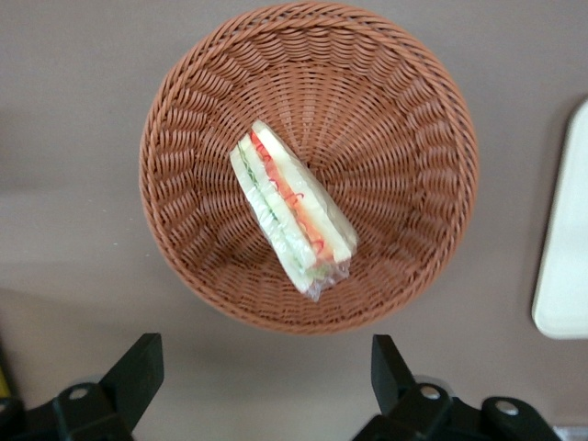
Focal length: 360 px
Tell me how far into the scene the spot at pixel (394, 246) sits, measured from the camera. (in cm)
Somewhere near 36 cm.
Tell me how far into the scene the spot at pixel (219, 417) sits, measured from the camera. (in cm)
Somewhere near 47 cm.
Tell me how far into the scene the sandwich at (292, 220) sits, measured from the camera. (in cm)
Somewhere near 27 cm.
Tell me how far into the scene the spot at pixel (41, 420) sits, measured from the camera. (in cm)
Somewhere near 10 cm.
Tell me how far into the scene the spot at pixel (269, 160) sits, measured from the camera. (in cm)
Somewhere near 29 cm.
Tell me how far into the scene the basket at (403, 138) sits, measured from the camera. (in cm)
Somewhere near 33 cm.
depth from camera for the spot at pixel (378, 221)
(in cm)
Estimated at 36 cm.
